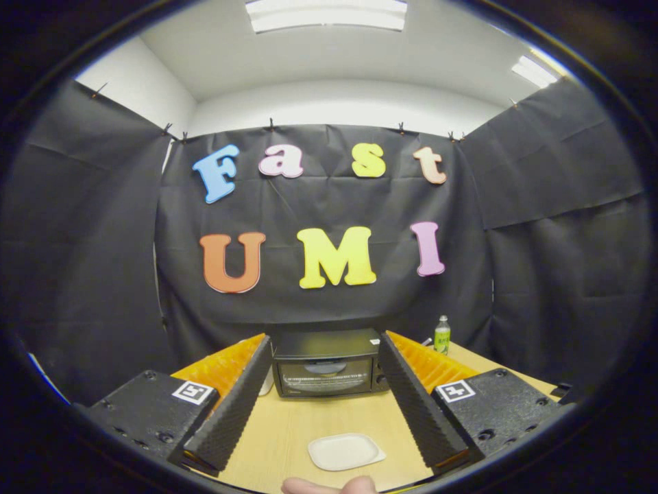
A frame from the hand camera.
Measured from the camera, the closer of the surface at (x=292, y=199) and the black toaster oven at (x=327, y=363) is the black toaster oven at (x=327, y=363).
Taking depth into account, the black toaster oven at (x=327, y=363) and the green label at (x=440, y=337) are 46.5 cm apart.
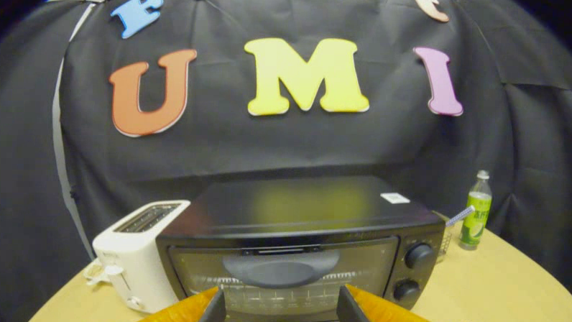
Measured from the camera, the closer of the surface at (x=185, y=67) and the black toaster oven at (x=298, y=241) is the black toaster oven at (x=298, y=241).
Taking depth into account, the green bottle at (x=476, y=213) and the surface at (x=378, y=267) are 38.0 cm apart.
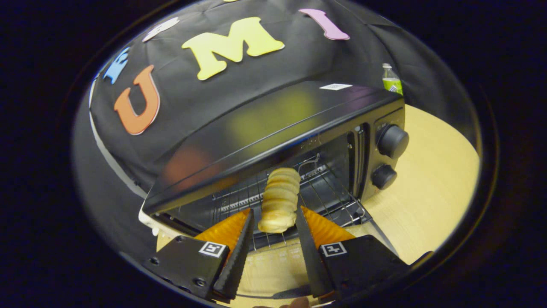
Measured from the camera, the closer of the surface at (x=385, y=199) and the surface at (x=245, y=214) is the surface at (x=245, y=214).
Taking depth into account, the surface at (x=232, y=98) and the pale ridged bread roll at (x=280, y=203) are 44.1 cm apart.
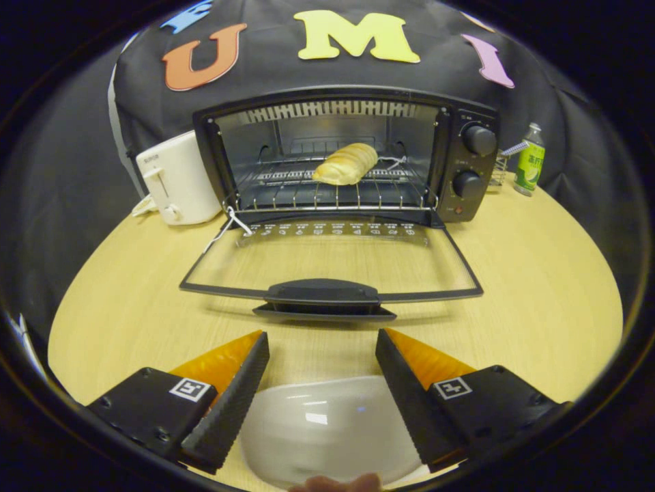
Measured from the camera, the closer of the white toaster at (x=177, y=179) and the black bar handle at (x=323, y=293) is the black bar handle.
Taking depth into account, the black toaster oven at (x=351, y=160) and the black bar handle at (x=323, y=293) are 16.4 cm apart.
